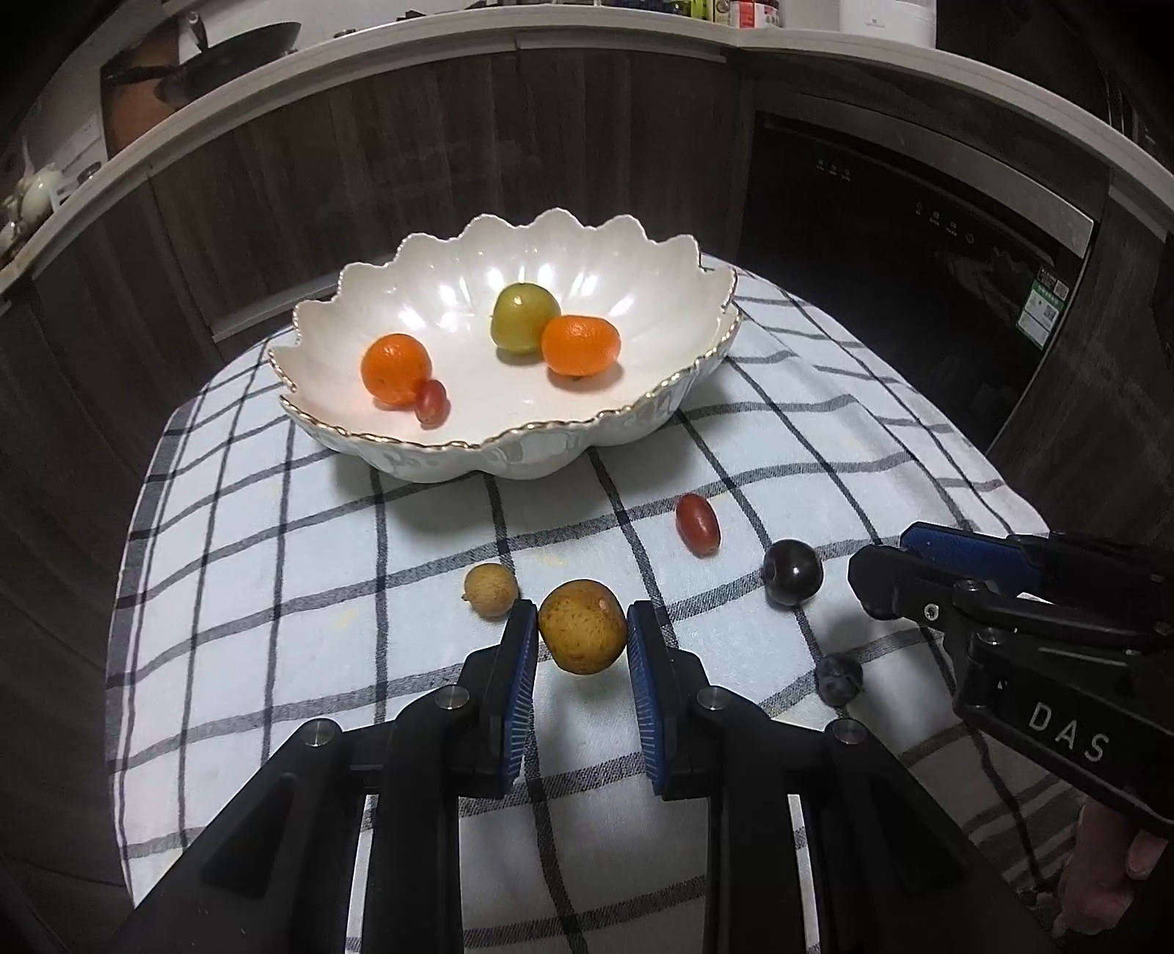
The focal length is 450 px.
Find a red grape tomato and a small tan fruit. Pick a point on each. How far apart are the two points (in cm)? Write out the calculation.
Red grape tomato: pixel (698, 523), depth: about 19.5 cm
Small tan fruit: pixel (489, 589), depth: about 17.3 cm
Offset in the image plane: about 9.1 cm
Depth offset = 19.5 - 17.3 = 2.2 cm
Total distance = sqrt(offset in the image plane^2 + depth offset^2) = sqrt(9.1^2 + 2.2^2) = 9.4 cm
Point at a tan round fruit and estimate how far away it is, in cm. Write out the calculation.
Pixel: (582, 627)
Edges: (562, 585), (605, 669)
Apparent size = sqrt((605 - 562)^2 + (669 - 585)^2) = 94 px
Actual size: about 2.5 cm
Depth = focal length * actual size / apparent size = 450 * 2.5 / 94 = 12.0 cm
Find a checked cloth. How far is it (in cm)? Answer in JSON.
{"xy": [293, 587], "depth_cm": 19.0}
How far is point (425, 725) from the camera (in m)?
0.07
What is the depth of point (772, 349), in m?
0.29
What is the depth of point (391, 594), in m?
0.19
